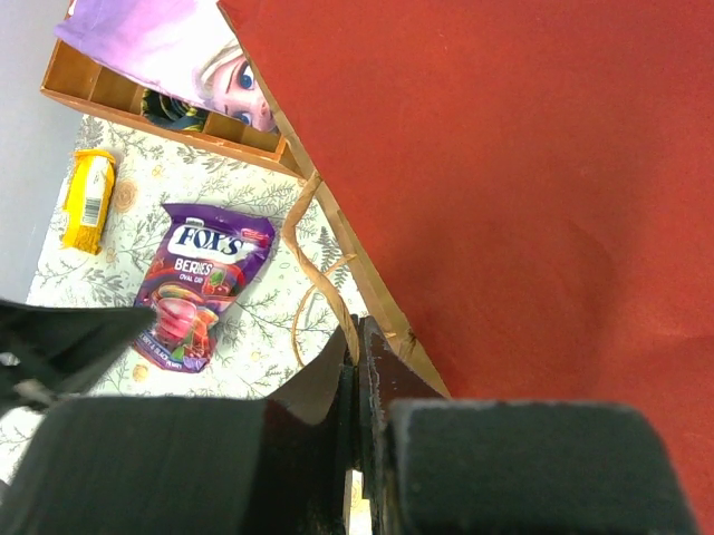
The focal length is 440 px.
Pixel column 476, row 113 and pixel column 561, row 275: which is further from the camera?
pixel column 476, row 113
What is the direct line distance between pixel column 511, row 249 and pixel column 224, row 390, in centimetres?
about 33.4 cm
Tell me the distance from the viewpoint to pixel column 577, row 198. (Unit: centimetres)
about 14.2 cm
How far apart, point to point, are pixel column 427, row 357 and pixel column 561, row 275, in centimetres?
about 4.9 cm
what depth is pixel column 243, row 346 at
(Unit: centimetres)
about 40.0 cm
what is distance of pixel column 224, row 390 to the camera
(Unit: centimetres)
about 40.2 cm
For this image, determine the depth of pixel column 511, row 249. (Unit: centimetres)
about 14.3 cm
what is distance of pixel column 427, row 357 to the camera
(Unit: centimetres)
about 13.9 cm
